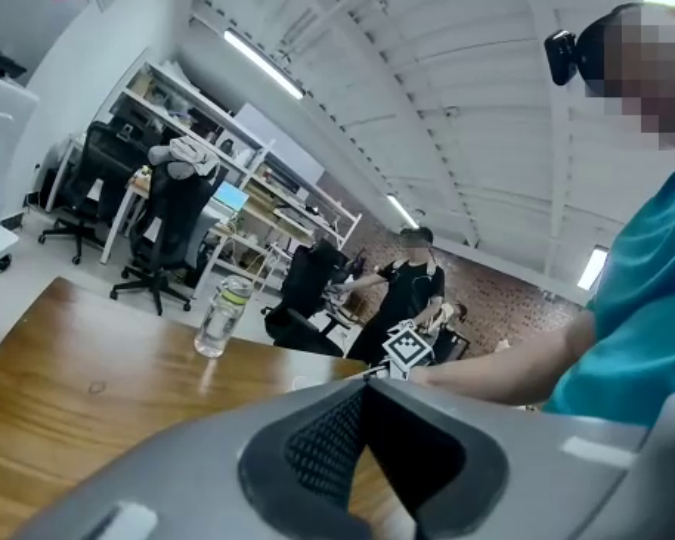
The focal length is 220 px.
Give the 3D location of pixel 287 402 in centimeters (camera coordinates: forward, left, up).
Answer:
(7.9, 2.1, -5.1)

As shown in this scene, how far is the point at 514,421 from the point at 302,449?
71 millimetres

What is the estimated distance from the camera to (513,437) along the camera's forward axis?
0.147ft

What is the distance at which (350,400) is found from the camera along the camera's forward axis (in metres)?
0.088

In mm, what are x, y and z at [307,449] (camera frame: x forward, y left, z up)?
(64, 12, -62)

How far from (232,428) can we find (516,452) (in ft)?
0.284

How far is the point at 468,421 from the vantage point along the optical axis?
0.186ft

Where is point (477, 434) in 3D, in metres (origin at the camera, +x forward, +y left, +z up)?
(0.051, -0.042, -0.051)

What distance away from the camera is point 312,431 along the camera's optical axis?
0.067 meters

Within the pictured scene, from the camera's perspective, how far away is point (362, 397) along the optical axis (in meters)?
0.093

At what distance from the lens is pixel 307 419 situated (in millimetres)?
68

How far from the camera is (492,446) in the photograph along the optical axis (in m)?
0.045

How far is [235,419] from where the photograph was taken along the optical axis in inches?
2.58

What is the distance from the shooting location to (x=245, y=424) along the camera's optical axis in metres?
0.063

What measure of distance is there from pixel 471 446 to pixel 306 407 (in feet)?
0.188
